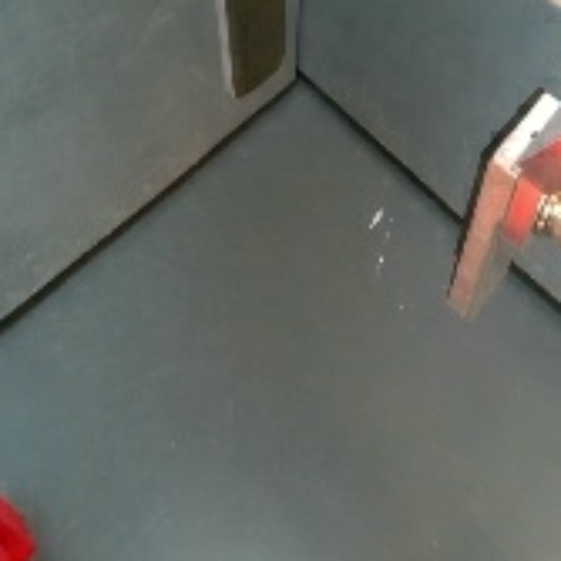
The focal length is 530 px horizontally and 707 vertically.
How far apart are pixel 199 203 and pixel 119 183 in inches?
2.21

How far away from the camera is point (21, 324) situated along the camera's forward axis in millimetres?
350

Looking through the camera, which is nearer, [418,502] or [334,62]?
[418,502]

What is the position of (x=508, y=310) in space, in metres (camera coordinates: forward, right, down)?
(0.331, 0.148, 0.015)

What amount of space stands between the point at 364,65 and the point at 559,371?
217 mm

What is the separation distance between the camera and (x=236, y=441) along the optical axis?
12.00 inches

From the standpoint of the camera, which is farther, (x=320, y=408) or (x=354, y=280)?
(x=354, y=280)

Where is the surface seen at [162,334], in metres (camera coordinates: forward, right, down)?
(0.340, -0.074, 0.025)

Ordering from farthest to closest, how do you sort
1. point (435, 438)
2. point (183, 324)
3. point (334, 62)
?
point (334, 62) > point (183, 324) > point (435, 438)

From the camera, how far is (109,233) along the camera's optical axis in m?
0.373

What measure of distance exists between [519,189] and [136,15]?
12.76 inches

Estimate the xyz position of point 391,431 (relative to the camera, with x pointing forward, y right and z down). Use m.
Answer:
(0.300, 0.064, 0.065)

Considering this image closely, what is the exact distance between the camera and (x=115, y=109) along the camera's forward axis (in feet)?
1.201

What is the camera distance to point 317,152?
1.329 ft

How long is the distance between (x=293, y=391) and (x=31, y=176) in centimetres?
19.6

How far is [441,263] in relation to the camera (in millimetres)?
351

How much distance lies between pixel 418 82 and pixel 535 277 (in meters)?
0.132

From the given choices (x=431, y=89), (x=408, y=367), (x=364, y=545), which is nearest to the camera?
(x=364, y=545)

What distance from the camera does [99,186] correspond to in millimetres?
365

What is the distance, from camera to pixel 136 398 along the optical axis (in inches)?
12.64

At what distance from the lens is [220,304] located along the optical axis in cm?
34.7

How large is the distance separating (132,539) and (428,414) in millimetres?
171

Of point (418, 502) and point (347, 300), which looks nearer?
point (418, 502)
